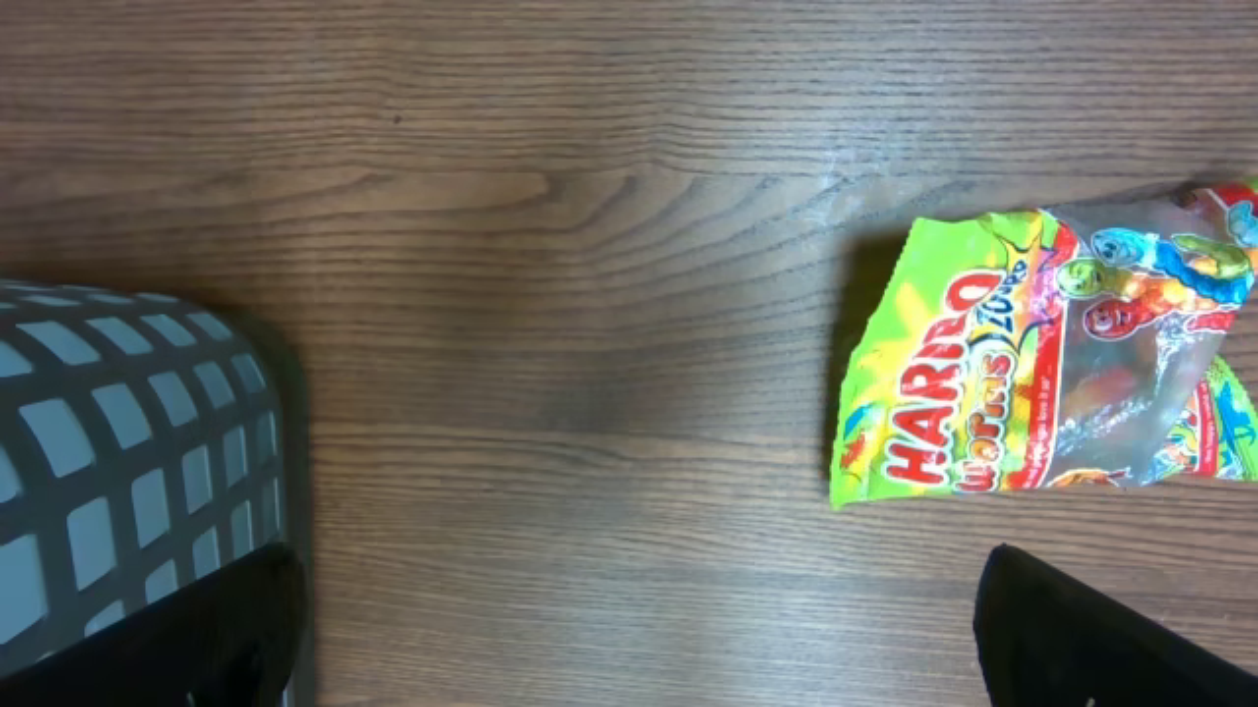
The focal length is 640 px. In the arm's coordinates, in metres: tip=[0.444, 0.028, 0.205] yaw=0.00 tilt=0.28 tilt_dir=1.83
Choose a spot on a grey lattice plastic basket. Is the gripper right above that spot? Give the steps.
Grey lattice plastic basket: pixel (142, 415)
Going straight down, the gripper lands at: (662, 345)
Offset right in the picture ~ -0.160 m
Offset up in the picture ~ -0.006 m
Picture right, in the arm's axes = (cos(yaw), sin(yaw)) = (cos(0.00), sin(0.00)) = (1.000, 0.000)
Picture up, in the arm's axes = (-sin(yaw), cos(yaw)) = (0.000, 1.000)
Move = offset right * picture right + offset up * picture up = -0.160 * (1.000, 0.000) + (-0.006) * (0.000, 1.000) = (-0.160, -0.006) m
Goal = tip + move = (0.444, 0.028) + (-0.160, -0.006) = (0.284, 0.022) m
Distance to move = sqrt((-0.160)**2 + (-0.006)**2) = 0.160 m
Lined up (within 0.02 m)? 0.160 >= 0.02, so no
